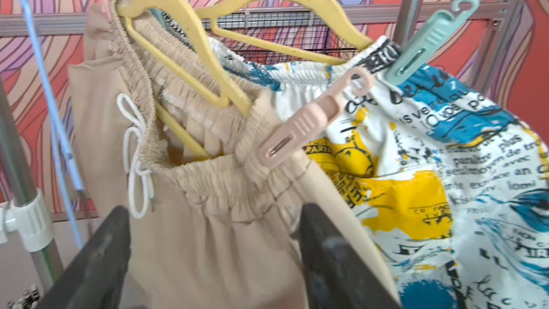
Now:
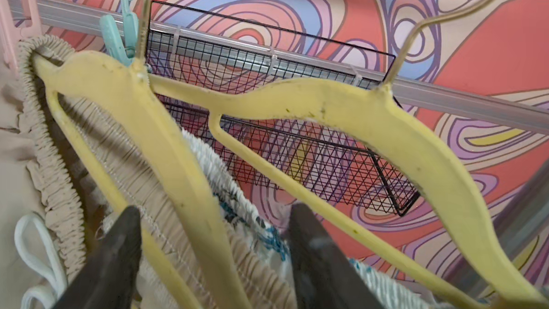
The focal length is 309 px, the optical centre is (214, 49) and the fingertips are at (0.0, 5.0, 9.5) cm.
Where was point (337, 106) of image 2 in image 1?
out of view
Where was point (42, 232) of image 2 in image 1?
[129, 102]
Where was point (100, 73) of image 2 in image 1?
out of view
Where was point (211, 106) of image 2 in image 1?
[207, 17]
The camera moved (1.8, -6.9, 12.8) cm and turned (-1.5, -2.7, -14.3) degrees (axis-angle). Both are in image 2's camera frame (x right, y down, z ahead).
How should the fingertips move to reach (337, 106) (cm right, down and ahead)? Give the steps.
Match in image 1: out of view, so can't triangulate
Depth ≈ 14.1 cm
Right of the camera ≈ 5.6 cm
Down from the camera ≈ 2.4 cm
From the fingertips = (right, down, depth) - fingertips = (5.6, 2.4, 14.1) - (0.0, 5.0, 9.5) = (5.6, -2.6, 4.6) cm
Between the fingers? no
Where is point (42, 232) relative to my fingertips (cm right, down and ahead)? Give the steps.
Match in image 1: (129, 102)
Lens distortion: small
Corrected for the turn = (129, 102) rotated by (1.5, 2.7, 14.3) degrees = (135, 73)
Shift in y = 73 - 232 = -159 px
Pixels from centre = 73 - 49 = 24 px
Depth = (focal length × move down - pixels from centre × move ahead) / shift = (309 × (-6.9) - 24 × 12.8) / (-159) = (-2132.1 - 307.2) / (-159) = -2439.3 / (-159) = 15.3 cm
Right of the camera ≈ -8.6 cm
Down from the camera ≈ 8.5 cm
From the fingertips = (right, down, depth) - fingertips = (-8.6, 8.5, 15.3) - (0.0, 5.0, 9.5) = (-8.6, 3.5, 5.8) cm
Between the fingers? no
